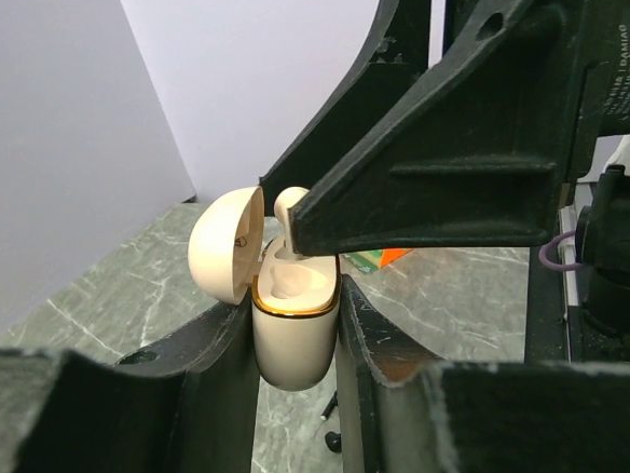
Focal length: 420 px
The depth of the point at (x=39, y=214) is 67.5 centimeters.
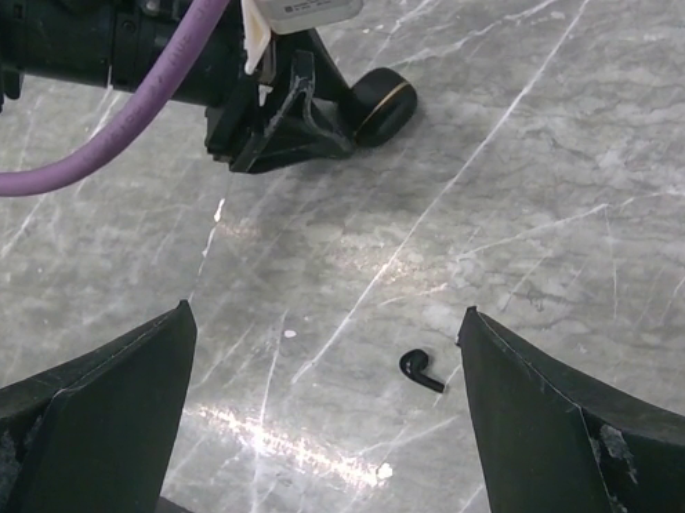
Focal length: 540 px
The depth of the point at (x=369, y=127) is 35.6 centimeters.
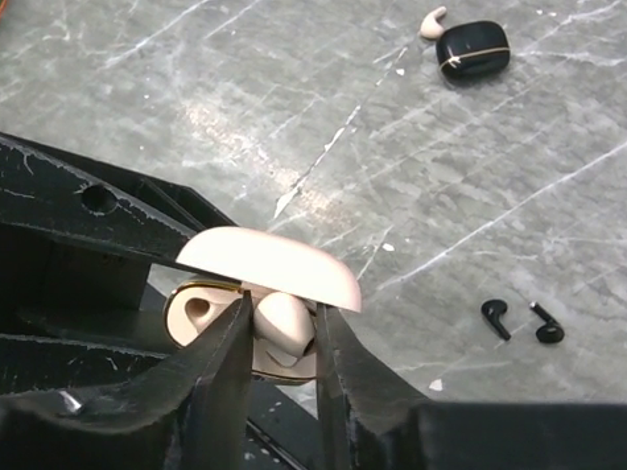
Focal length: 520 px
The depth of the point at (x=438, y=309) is 38.5 centimeters.
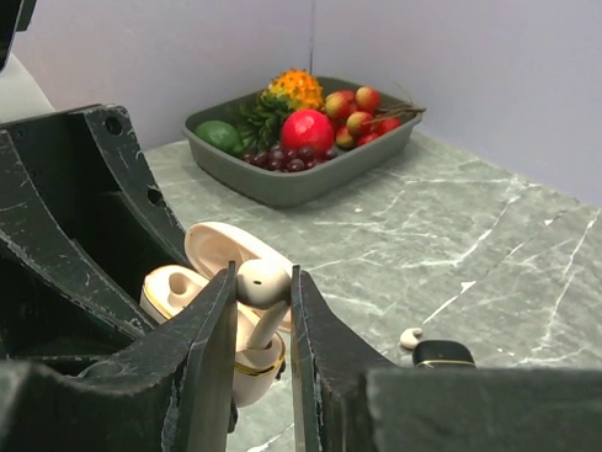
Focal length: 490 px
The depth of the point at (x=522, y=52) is 68.3 centimeters.
